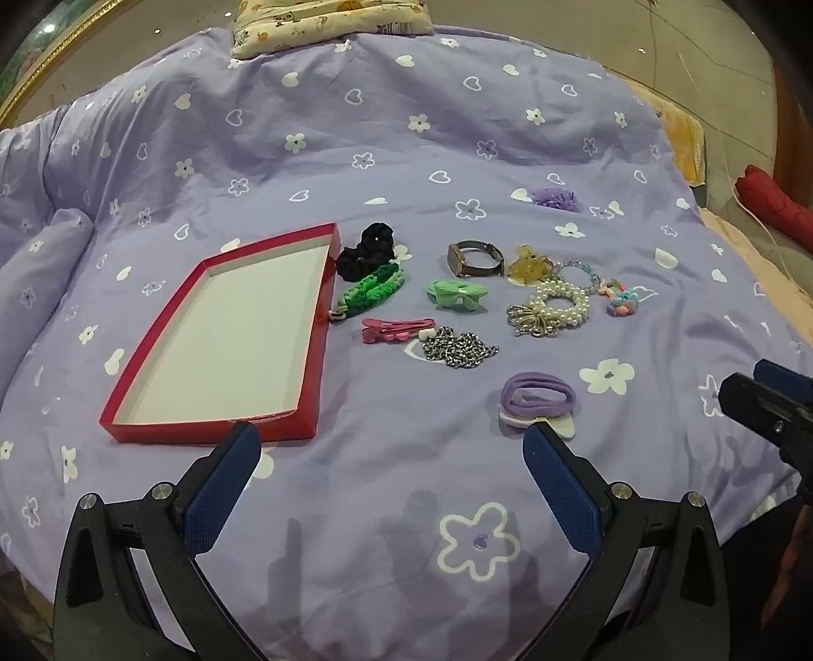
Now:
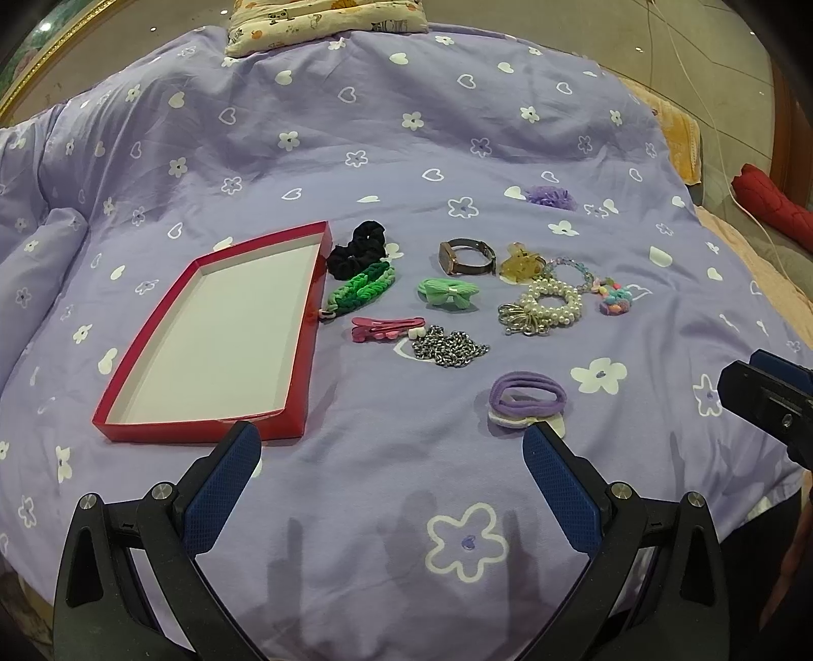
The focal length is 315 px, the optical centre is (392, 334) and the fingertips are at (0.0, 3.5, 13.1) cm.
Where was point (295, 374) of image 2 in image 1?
[307, 375]
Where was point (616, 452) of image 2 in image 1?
[623, 451]
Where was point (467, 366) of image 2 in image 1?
[477, 367]
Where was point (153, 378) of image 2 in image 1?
[161, 378]
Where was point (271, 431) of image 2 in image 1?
[281, 432]
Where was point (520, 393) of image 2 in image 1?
[530, 393]
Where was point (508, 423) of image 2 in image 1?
[519, 423]
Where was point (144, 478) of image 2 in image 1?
[149, 479]
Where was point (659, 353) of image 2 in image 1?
[665, 354]
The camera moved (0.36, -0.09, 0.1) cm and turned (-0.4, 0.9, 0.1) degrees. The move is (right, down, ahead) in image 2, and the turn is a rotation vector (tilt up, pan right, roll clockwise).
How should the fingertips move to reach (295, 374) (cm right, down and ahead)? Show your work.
Match in image 1: (307, 375)
Lens distortion: small
With the camera's turn undone = (307, 375) rotated by (0.4, -0.9, -0.1) degrees = (302, 373)
Shift in x = 302 − 295 = 7 px, too small to triangulate
Depth ≈ 19.4 cm
Right of the camera ≈ -6.2 cm
Down from the camera ≈ 2.5 cm
From the fingertips = (right, down, depth) − fingertips = (-6.2, 2.5, 19.4) − (0.0, 3.5, 13.1) = (-6.2, -1.0, 6.3) cm
Between the fingers? no
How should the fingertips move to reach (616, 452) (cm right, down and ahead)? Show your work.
Match in image 1: (623, 451)
Lens distortion: too large to triangulate
Depth ≈ 14.4 cm
Right of the camera ≈ 13.5 cm
Down from the camera ≈ 7.1 cm
From the fingertips = (right, down, depth) − fingertips = (13.5, 7.1, 14.4) − (0.0, 3.5, 13.1) = (13.5, 3.6, 1.3) cm
Between the fingers? no
